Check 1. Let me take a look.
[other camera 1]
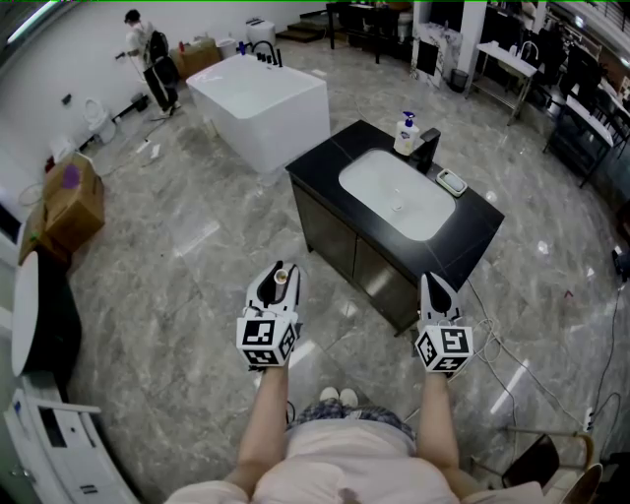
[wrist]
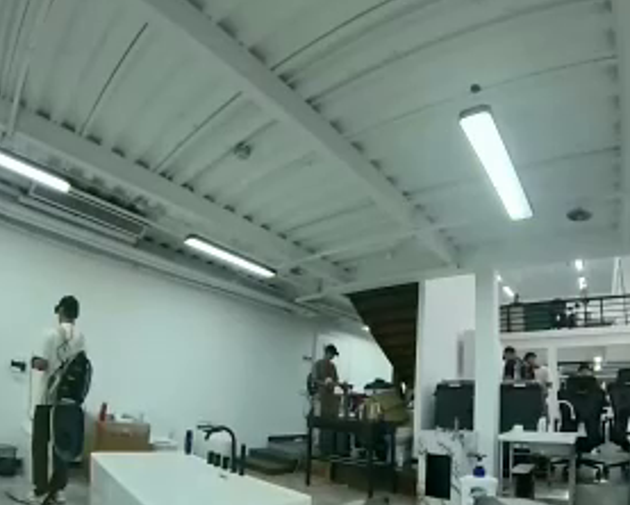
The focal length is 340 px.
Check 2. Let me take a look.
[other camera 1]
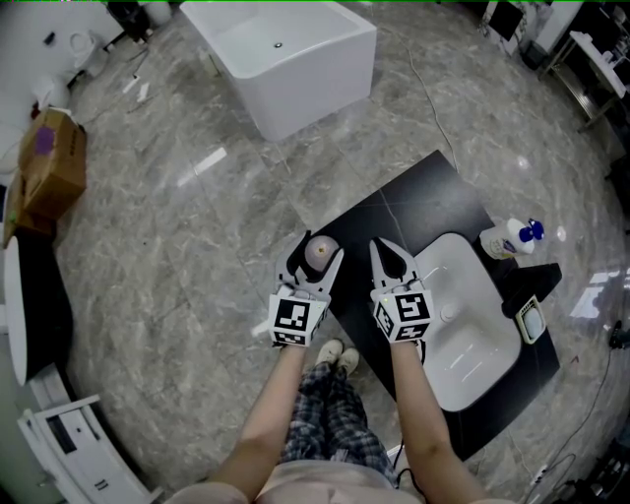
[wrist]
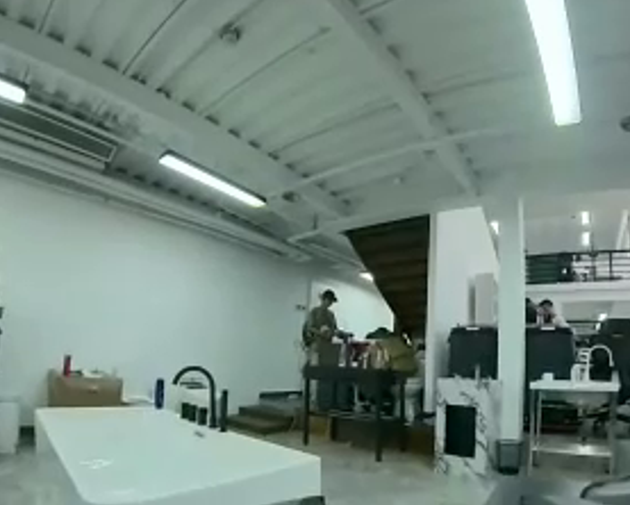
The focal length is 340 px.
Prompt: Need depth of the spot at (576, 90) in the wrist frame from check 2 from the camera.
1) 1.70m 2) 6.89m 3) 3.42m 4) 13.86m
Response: 1)

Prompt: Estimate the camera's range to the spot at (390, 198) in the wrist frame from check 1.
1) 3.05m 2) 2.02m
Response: 1)

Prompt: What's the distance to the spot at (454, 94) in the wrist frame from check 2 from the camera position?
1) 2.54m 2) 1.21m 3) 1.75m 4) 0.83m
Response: 1)

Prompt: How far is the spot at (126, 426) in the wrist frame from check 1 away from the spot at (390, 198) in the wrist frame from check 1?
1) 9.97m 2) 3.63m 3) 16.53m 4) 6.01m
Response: 2)

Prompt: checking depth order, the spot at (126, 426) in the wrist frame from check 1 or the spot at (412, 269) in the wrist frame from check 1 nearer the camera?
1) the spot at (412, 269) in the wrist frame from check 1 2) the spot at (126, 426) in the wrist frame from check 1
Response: 2)

